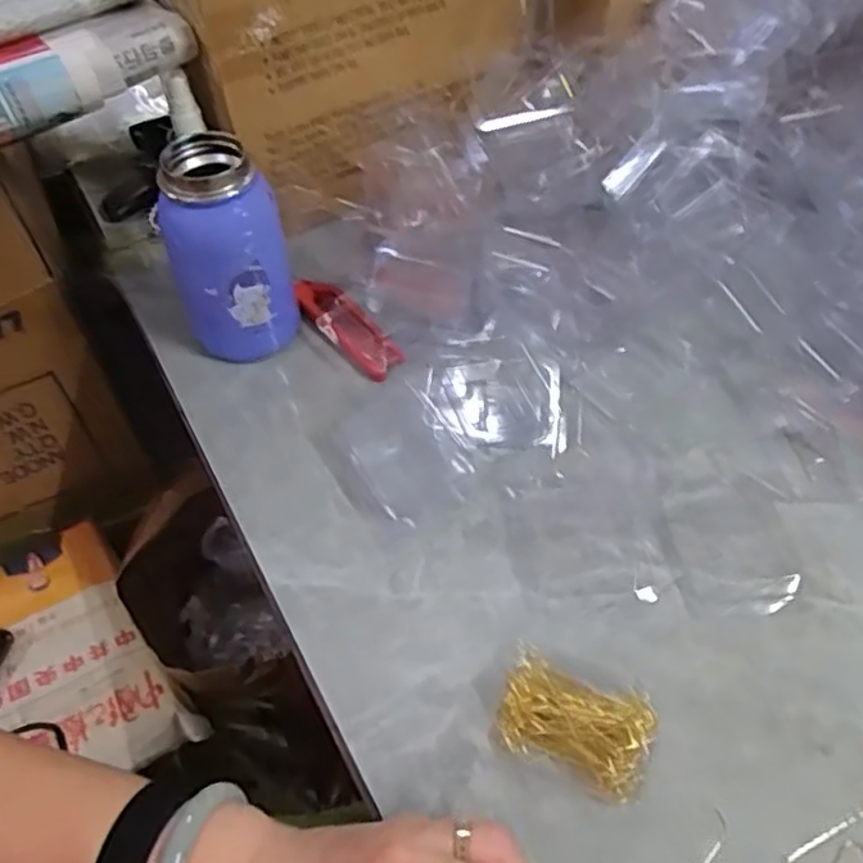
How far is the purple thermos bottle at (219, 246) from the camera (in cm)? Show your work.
Edge pixels: (191, 133), (265, 358)
True span ~ 15.7 cm
Span in the image = sqrt((265 - 191)**2 + (358 - 133)**2) = 237 px
Focal length ~ 760 px
Depth = focal length * true span / span in the image = 760 * 15.7 / 237 = 50.3 cm
